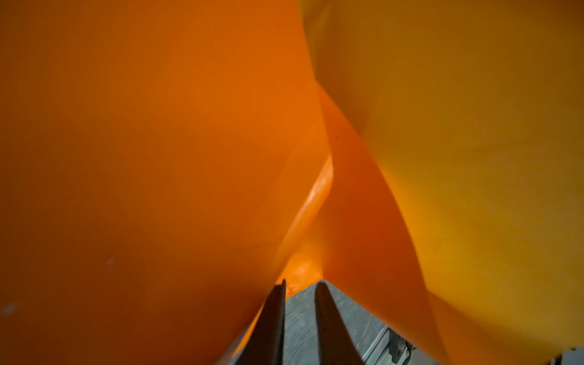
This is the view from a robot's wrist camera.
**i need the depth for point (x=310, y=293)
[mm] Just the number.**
152

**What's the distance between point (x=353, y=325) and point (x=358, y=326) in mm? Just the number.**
12

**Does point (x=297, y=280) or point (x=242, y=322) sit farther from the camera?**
point (x=297, y=280)

